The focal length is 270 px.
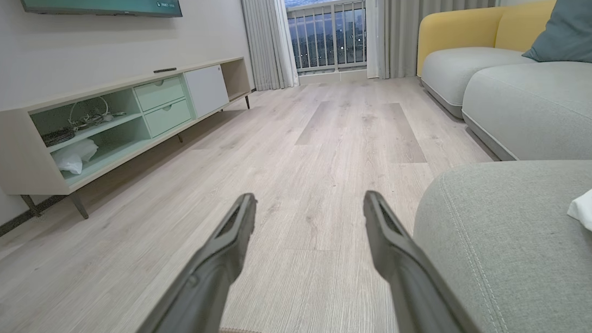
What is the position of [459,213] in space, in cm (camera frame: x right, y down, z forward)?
(22.6, 6.5, 36.5)

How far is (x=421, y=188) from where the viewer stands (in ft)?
3.431

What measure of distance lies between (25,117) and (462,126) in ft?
6.706

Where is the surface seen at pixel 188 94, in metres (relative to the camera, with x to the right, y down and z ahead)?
(-0.711, -0.481, 1.812)

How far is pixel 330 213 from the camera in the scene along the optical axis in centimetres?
99.3

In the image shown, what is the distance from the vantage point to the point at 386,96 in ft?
8.238

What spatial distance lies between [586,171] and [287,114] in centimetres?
215.0

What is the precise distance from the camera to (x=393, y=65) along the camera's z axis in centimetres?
344.0

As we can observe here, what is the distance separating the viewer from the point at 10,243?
1.121m

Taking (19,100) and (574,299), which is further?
(19,100)

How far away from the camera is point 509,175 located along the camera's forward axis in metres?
0.402

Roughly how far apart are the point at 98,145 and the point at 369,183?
4.768 feet

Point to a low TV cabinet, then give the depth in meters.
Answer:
[112,118], 1.384 meters

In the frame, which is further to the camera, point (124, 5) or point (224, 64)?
point (224, 64)

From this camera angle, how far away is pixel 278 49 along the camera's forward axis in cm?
355.3

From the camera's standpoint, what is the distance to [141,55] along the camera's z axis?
73.40 inches

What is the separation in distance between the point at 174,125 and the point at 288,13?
8.844ft

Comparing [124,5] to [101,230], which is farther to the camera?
[124,5]
